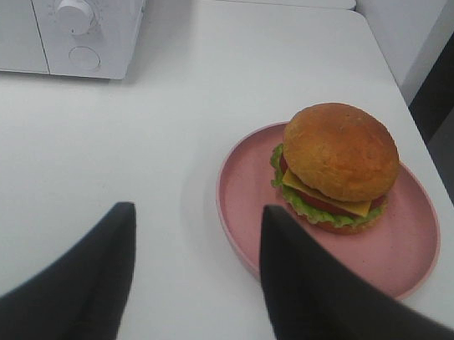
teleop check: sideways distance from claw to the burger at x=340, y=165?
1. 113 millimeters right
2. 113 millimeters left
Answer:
1. 113 millimeters right
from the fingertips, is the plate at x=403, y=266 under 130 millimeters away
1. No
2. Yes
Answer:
1. No
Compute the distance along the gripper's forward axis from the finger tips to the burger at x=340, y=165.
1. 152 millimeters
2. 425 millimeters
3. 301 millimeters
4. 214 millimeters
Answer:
4. 214 millimeters
